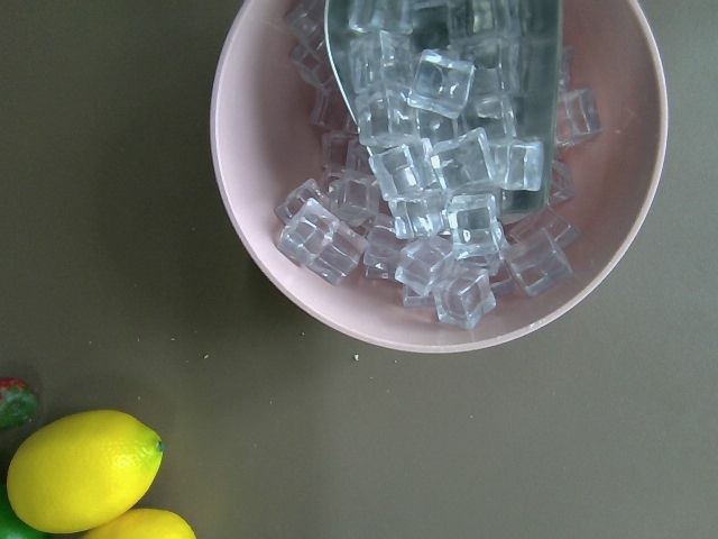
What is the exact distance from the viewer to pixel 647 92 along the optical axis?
0.755 feet

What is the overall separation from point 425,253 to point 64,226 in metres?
0.24

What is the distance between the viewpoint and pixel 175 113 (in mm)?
327

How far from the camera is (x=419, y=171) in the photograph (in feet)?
0.79

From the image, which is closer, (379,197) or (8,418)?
(379,197)

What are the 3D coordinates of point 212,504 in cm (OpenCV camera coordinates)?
(-10.0, 16.1, 35.2)

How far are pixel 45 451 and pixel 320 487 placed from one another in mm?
167

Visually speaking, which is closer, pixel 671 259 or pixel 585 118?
pixel 585 118

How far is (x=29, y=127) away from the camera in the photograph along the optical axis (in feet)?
1.08

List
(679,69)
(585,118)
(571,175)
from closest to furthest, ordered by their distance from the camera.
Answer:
(585,118), (571,175), (679,69)

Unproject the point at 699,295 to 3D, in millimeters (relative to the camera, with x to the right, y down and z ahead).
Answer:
(214, 18, 327)

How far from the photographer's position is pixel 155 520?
320mm

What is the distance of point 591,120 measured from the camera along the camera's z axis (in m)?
0.26

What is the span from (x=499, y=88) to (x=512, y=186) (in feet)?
0.15

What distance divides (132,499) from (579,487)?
0.28 metres

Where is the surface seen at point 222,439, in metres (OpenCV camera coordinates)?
(-0.092, 0.115, 0.347)

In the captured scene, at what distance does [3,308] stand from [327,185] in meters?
0.23

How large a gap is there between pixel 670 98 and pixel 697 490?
0.829ft

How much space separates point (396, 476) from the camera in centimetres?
34.5

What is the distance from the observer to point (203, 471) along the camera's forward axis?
0.35 meters

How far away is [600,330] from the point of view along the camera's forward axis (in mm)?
331

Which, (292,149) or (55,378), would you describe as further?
(55,378)

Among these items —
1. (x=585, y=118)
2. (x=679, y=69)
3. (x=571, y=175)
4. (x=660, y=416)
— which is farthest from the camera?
(x=660, y=416)
